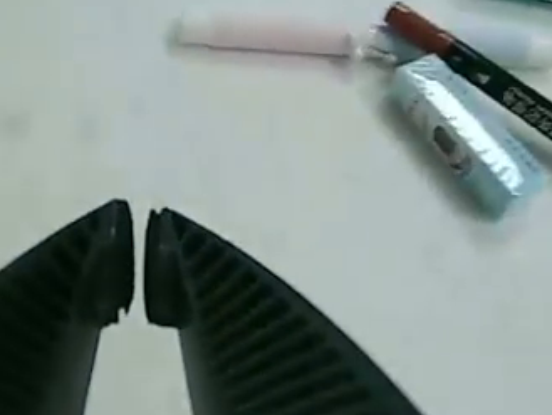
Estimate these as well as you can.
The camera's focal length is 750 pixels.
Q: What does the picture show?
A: A black two-fingered gripper above a pale surface with a few pens and a shiny light blue item near the top right.
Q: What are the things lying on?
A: A plain whitish surface
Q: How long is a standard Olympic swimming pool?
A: An Olympic swimming pool is 50 metres long.
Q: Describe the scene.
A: A black ribbed gripper with two fingers reaches in from the bottom over a pale surface. Toward the top are a pale pink pen-like object, a dark marker with a reddish-brown end, and a shiny light blue block-shaped item. The image is slightly blurry.
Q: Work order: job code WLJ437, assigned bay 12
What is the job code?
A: WLJ437
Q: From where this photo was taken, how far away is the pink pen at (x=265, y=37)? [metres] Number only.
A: 0.312
